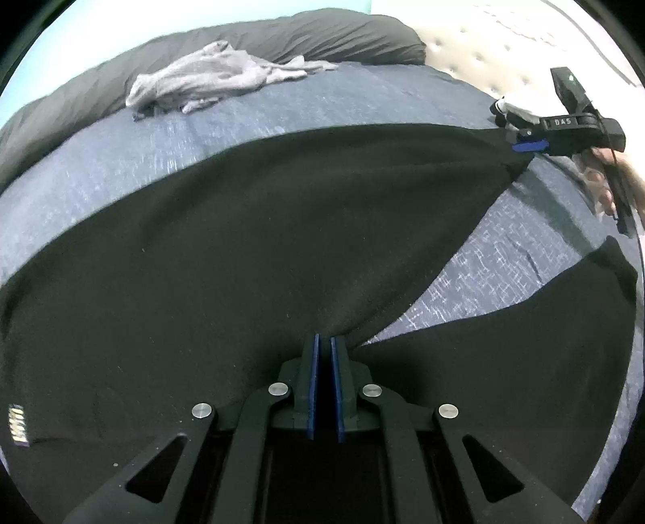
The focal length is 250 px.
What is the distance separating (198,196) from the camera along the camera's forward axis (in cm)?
16.3

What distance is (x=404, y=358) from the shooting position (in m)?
0.128

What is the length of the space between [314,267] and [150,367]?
4.23 inches

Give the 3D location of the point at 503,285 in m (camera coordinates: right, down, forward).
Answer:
(0.162, 0.010, 0.181)

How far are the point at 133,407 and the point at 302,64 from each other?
766 millimetres

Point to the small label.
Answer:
(17, 418)

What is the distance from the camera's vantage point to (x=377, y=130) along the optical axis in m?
0.261

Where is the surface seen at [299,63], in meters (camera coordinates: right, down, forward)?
(-0.065, -0.577, 0.495)

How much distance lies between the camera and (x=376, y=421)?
66 mm

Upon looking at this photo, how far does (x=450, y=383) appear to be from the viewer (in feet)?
0.386

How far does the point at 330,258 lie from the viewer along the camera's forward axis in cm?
15.0

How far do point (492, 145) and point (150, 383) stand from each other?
519 millimetres

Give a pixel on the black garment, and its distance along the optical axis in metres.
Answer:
(242, 250), 0.142 metres

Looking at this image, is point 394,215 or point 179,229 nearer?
point 179,229

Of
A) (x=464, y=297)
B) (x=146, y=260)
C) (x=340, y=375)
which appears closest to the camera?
(x=340, y=375)

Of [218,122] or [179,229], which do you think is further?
[218,122]

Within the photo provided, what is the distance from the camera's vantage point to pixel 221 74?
34.9cm

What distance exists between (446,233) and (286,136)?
0.573 feet

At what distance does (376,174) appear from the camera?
20.2 cm
